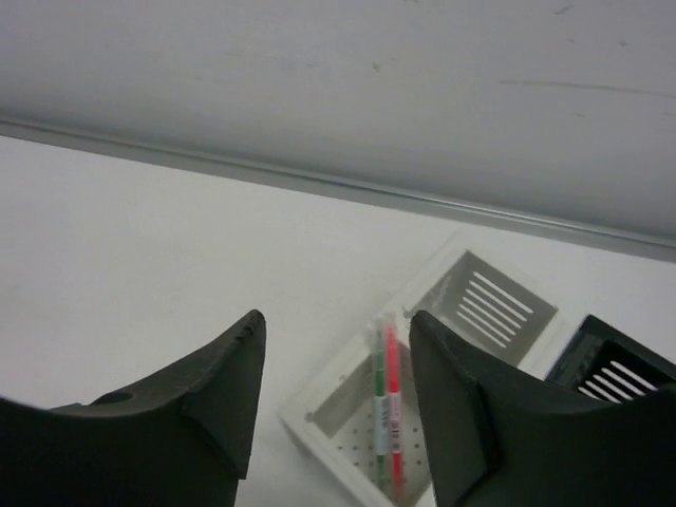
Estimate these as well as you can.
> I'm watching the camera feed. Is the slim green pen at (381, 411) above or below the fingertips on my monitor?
below
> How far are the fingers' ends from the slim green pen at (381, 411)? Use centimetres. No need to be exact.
15 cm
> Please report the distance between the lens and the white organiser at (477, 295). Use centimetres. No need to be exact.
33 cm
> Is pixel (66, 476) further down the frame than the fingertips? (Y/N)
Y
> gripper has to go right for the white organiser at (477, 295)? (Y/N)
Y
